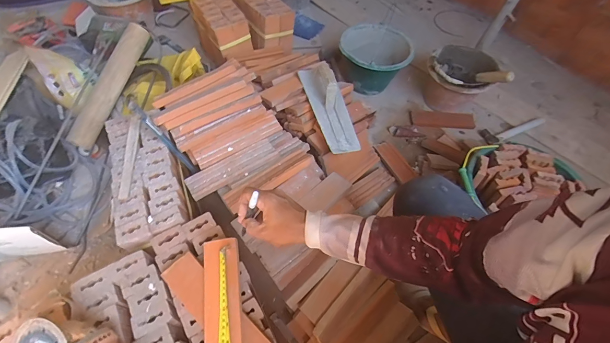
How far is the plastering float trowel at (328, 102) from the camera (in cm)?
83.1
